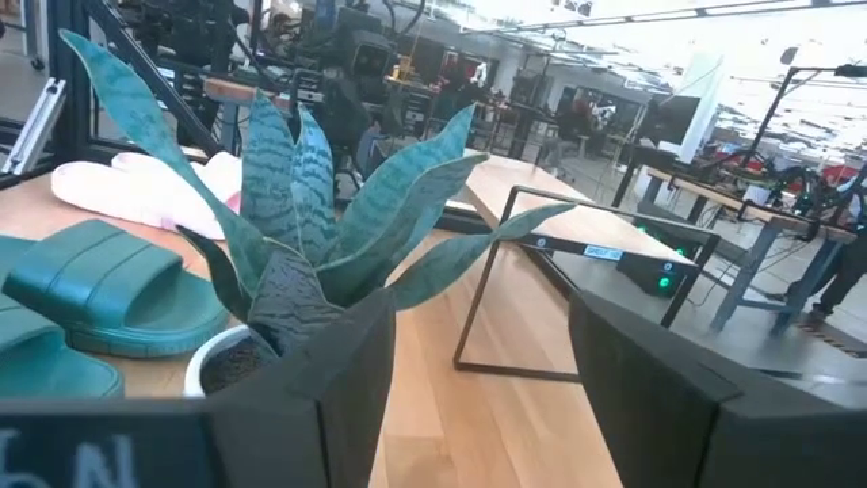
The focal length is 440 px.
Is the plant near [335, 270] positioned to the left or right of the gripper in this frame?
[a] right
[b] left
b
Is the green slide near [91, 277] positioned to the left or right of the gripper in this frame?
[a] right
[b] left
b
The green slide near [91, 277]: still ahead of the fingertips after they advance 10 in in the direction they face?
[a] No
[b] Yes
a
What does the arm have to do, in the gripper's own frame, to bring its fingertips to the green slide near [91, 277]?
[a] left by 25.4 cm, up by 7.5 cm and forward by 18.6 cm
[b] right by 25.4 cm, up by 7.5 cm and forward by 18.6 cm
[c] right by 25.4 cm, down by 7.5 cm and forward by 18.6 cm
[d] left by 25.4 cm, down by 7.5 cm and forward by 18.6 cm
d
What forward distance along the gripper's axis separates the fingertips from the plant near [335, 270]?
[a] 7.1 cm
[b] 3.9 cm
a
